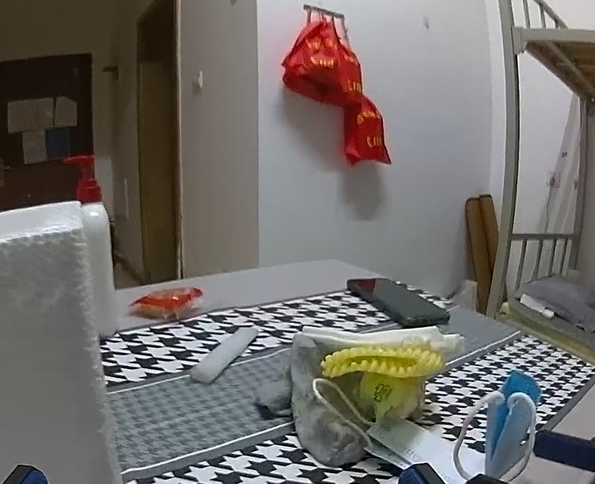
1. Does the camera see the surface at (160, 204) from a shorter distance than the surface at (482, 248)?
A) Yes
B) No
B)
2. Does the camera see the surface at (485, 190) from a shorter distance than the surface at (37, 443)?
A) Yes
B) No
B)
3. Does the camera see the surface at (172, 471) from a shorter distance than the surface at (386, 89)?
A) No
B) Yes
B)
4. Tell me how far into the scene the surface at (157, 328) sits, measured from the camera.
A) 6.5 feet
B) 1.5 feet
C) 3.1 feet
D) 13.7 feet
B)
5. How far off is the surface at (485, 190) from the surface at (160, 204)?
A) 14.2 feet
B) 3.5 feet
C) 7.1 feet
C)
6. Checking: how far is the surface at (482, 248) from the surface at (386, 89)?
A) 7.0 feet
B) 1.9 feet
C) 3.6 feet
D) 1.0 feet
C)
